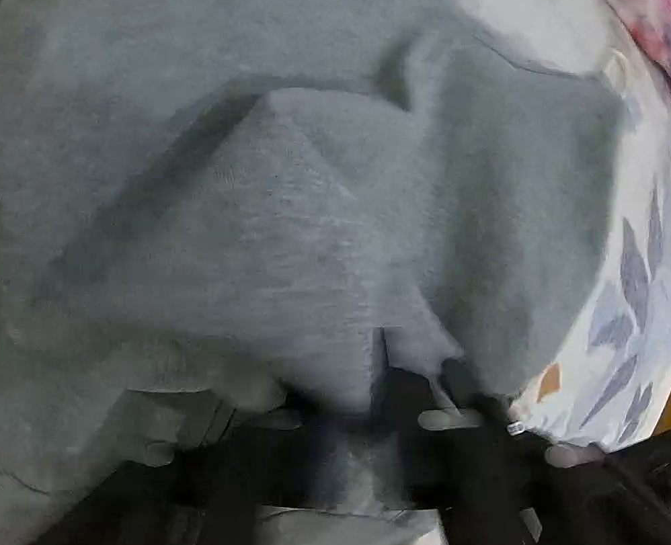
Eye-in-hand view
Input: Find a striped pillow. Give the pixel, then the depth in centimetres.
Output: striped pillow not found
Input: I'd like the distance from the camera to point (628, 416). Use centimetres.
Output: 58.0
Input: depth from camera for the large grey fleece sweatshirt at (238, 152)
Use centimetres.
Output: 13.4
